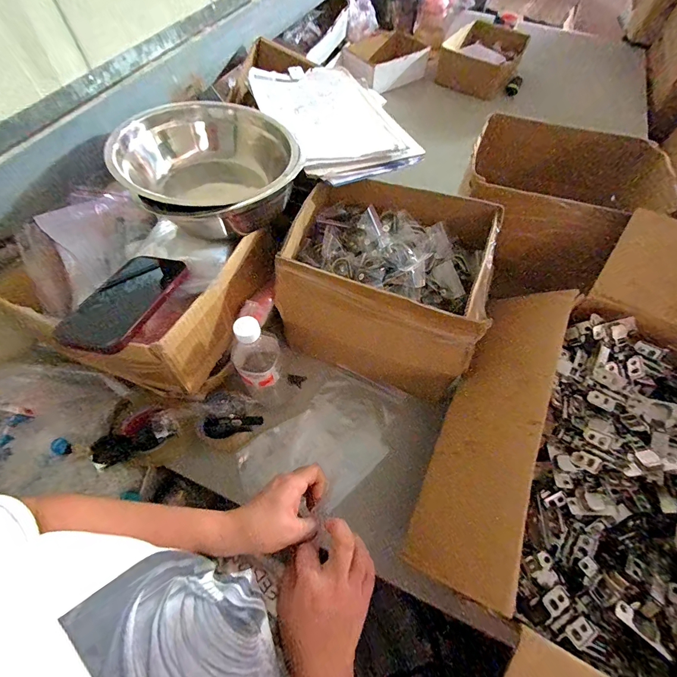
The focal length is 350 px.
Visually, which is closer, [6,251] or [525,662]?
[525,662]

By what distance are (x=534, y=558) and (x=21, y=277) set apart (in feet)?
2.488

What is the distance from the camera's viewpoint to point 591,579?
0.428 meters

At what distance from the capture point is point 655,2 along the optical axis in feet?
4.486

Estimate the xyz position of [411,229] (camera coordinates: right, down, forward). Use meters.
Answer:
(0.120, -0.179, 0.572)

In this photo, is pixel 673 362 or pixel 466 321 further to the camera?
pixel 673 362

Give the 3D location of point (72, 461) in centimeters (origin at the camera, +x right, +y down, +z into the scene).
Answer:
(-41.5, 19.2, 54.4)

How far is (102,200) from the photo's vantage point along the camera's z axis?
0.563 m

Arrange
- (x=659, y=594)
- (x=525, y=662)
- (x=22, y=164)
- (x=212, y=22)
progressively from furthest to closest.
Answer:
(x=212, y=22), (x=22, y=164), (x=659, y=594), (x=525, y=662)

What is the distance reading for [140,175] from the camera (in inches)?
19.96

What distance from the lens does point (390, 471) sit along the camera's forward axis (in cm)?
56.1

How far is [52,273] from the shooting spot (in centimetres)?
52.1

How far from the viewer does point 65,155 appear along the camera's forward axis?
49.1cm

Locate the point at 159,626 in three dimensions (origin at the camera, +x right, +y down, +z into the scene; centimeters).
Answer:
(-12.2, 19.6, 23.7)

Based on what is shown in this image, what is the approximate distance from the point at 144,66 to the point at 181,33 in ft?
0.316

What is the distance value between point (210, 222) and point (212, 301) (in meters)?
0.114

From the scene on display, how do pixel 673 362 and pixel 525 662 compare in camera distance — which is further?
pixel 673 362

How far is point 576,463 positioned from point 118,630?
509 mm

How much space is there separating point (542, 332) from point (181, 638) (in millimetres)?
534

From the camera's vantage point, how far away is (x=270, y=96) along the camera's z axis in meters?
0.640

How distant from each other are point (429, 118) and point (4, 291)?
1.395 meters

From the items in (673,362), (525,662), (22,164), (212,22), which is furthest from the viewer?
(212,22)

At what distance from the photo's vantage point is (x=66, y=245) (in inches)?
20.61
